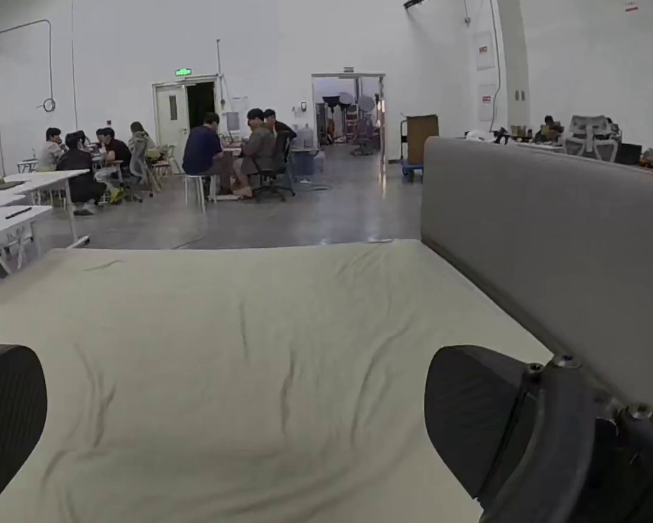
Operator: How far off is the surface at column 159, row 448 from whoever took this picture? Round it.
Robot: About 58 centimetres.
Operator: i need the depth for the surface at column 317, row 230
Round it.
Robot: About 358 centimetres.
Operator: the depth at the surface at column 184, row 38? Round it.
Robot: About 553 centimetres.
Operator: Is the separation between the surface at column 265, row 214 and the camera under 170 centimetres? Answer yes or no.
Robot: No.
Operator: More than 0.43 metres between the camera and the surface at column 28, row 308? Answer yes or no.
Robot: Yes.
